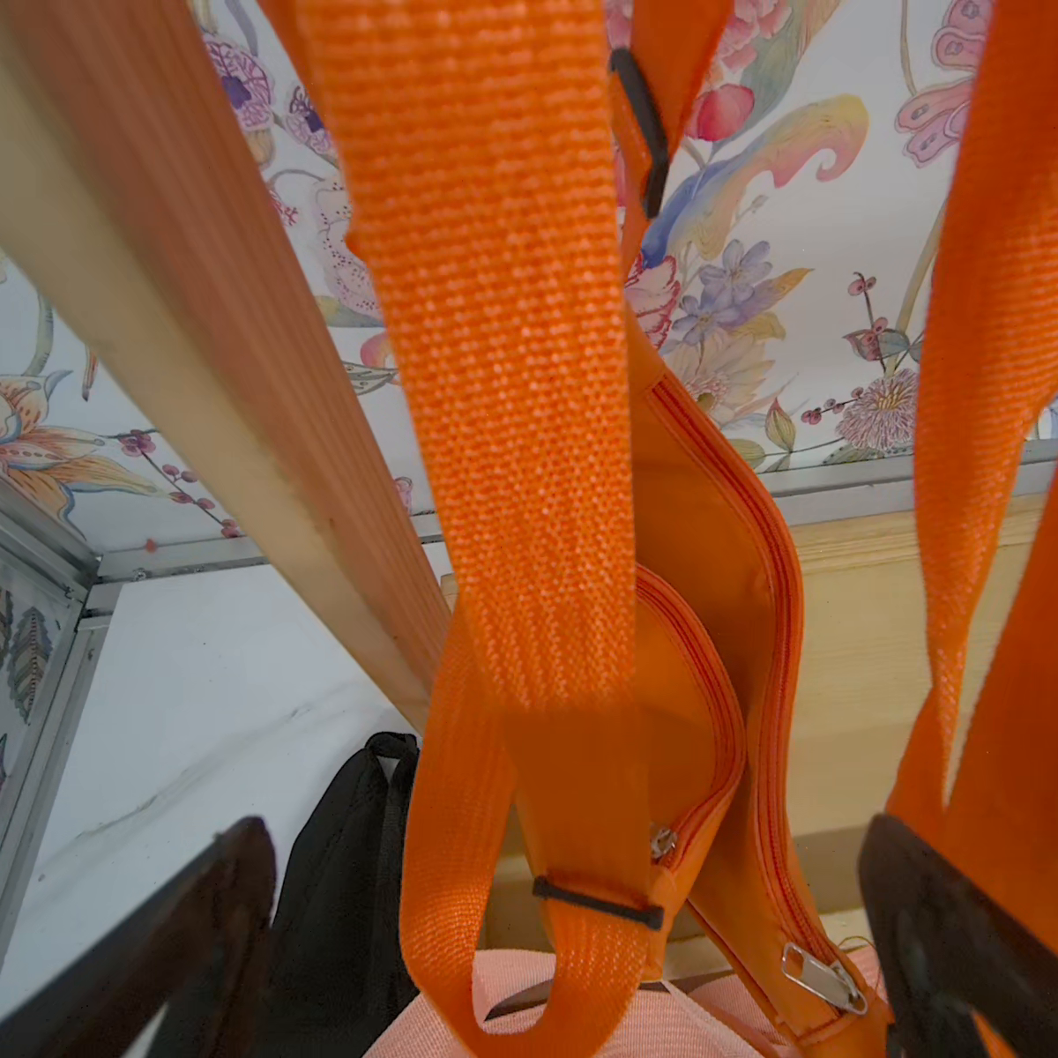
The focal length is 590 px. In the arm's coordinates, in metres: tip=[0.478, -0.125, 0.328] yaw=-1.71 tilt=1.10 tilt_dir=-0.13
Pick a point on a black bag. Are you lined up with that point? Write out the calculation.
Black bag: at (340, 986)
Going straight down, the gripper lands at: (580, 943)
Error right in the image: about -0.128 m
Error up in the image: about -0.018 m
Image right, in the arm's axes = (cos(yaw), sin(yaw)) = (cos(-1.71), sin(-1.71)) = (-0.139, -0.990)
Image up, in the arm's axes = (-sin(yaw), cos(yaw)) = (0.990, -0.139)
Move = error right * image right + error up * image up = -0.128 * (-0.139, -0.990) + (-0.018) * (0.990, -0.139) = (0.000, 0.129) m
Target = tip + move = (0.478, -0.125) + (0.000, 0.129) = (0.478, 0.004) m
Length of the move = sqrt(0.000^2 + 0.129^2) = 0.129 m
Lined up (within 0.02 m)? 0.129 >= 0.02, so no
